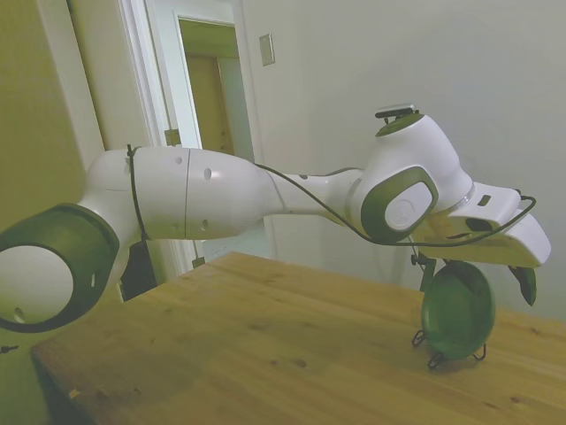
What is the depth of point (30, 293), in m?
0.292
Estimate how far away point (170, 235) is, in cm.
39.4
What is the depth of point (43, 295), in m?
0.296
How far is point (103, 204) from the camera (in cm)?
35.7
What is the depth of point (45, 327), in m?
0.309
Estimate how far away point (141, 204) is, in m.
0.362
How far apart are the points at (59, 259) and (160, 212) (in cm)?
10.0
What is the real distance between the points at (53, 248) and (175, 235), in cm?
12.2
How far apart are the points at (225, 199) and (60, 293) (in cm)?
17.2
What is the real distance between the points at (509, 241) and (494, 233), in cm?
2.4
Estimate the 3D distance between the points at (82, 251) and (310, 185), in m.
0.323
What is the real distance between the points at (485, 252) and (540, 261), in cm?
6.9
